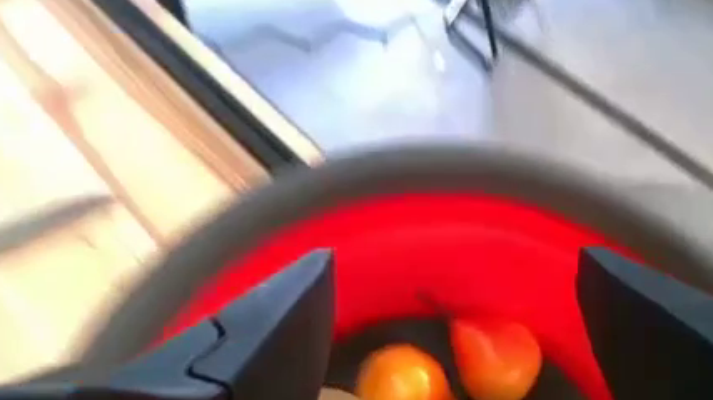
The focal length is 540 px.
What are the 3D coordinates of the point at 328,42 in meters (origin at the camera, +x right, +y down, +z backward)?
(-0.092, -0.536, -1.826)

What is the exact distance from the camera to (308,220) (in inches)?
6.55

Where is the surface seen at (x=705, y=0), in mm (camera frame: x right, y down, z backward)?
(1537, -880, -2174)

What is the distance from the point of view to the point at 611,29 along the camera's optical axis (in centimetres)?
199.5

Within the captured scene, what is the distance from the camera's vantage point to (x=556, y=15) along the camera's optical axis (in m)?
2.016

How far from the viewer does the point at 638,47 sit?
1945mm

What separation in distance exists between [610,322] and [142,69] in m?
0.482

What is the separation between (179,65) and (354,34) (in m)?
1.458

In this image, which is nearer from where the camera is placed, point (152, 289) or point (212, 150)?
point (152, 289)

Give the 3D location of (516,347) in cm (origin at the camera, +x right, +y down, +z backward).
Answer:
(5.6, 5.1, -18.6)

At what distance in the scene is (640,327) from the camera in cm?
7.9

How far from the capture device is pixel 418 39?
1873mm

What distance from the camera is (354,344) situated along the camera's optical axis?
0.633 ft

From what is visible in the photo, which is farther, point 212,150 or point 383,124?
point 383,124

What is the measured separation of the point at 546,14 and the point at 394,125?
2.940 feet

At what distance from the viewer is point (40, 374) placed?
0.345m

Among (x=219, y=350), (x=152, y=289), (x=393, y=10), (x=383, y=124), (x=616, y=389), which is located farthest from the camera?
(x=393, y=10)

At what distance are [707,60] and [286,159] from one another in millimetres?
2123

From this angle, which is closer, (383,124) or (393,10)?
(383,124)

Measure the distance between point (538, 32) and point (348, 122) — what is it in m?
0.875

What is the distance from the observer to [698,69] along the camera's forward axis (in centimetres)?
189.8

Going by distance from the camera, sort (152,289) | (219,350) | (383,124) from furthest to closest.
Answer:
1. (383,124)
2. (152,289)
3. (219,350)

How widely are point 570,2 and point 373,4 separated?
816 millimetres
